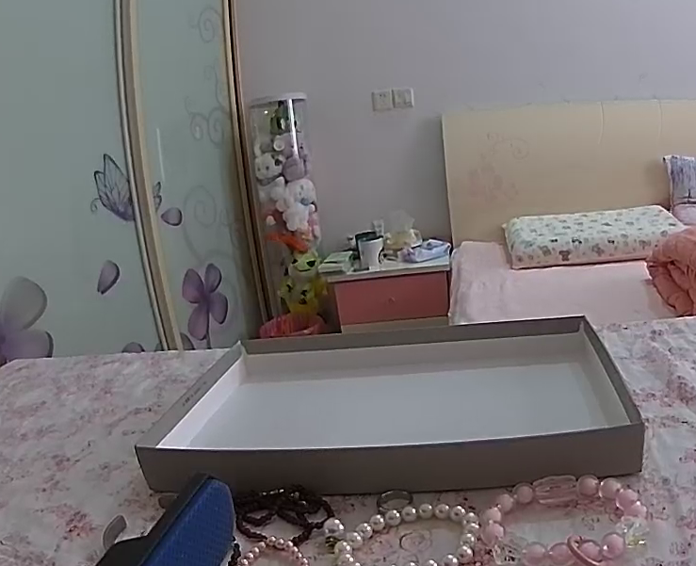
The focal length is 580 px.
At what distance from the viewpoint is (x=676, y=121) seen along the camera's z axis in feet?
6.905

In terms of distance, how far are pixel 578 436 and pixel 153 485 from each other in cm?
28.4

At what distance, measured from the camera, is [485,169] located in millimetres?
2326

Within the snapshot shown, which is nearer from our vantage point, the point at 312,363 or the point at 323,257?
the point at 312,363

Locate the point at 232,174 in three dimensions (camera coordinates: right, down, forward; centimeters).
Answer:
(-51.4, -46.5, 247.4)

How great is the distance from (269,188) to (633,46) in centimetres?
166.4

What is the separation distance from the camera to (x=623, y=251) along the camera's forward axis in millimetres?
1838

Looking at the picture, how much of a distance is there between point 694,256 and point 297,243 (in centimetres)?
161.9

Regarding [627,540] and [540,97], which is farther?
[540,97]

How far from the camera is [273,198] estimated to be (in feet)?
7.874

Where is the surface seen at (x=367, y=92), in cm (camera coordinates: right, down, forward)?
(6.3, -81.9, 242.8)

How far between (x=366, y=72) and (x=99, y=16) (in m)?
1.222

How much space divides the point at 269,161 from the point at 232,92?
0.417 meters

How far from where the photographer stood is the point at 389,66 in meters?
2.381

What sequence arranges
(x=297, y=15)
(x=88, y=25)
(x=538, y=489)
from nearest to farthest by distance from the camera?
(x=538, y=489) → (x=88, y=25) → (x=297, y=15)

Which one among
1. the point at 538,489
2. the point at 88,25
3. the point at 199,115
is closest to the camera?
the point at 538,489

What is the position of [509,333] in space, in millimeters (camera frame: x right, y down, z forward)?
(143, 45, 505)

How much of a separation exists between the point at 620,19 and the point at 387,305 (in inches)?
62.20

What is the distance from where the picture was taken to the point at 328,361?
0.542 meters

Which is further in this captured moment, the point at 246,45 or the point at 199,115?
the point at 246,45

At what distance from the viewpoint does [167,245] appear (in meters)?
1.911

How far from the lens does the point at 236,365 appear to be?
547 millimetres

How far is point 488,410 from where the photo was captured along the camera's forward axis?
41.8 cm
